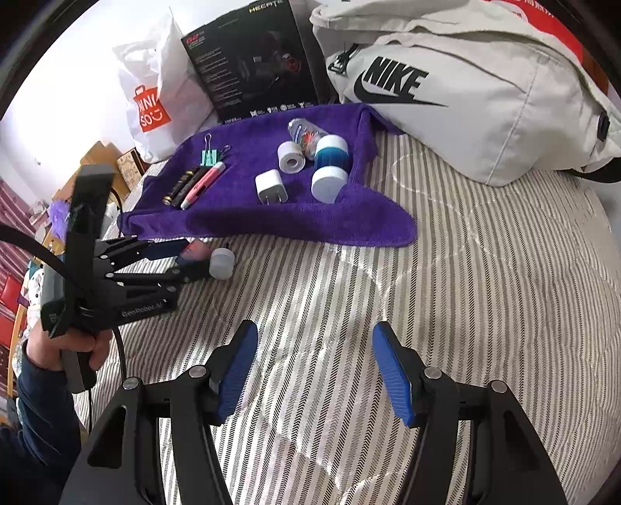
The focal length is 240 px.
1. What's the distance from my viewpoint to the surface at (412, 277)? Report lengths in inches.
6.9
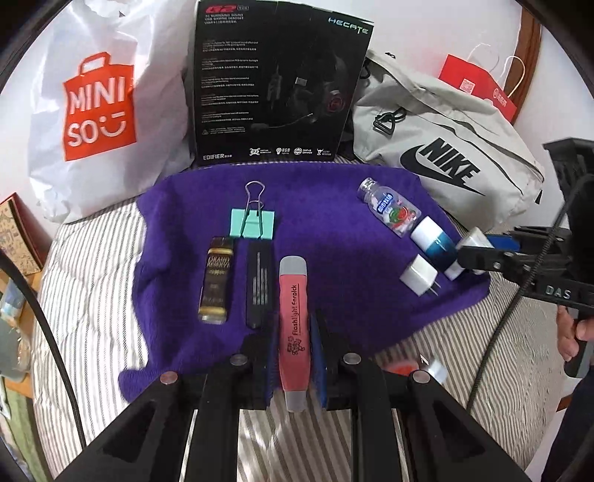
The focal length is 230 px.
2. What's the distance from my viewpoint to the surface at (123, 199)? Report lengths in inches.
8.4
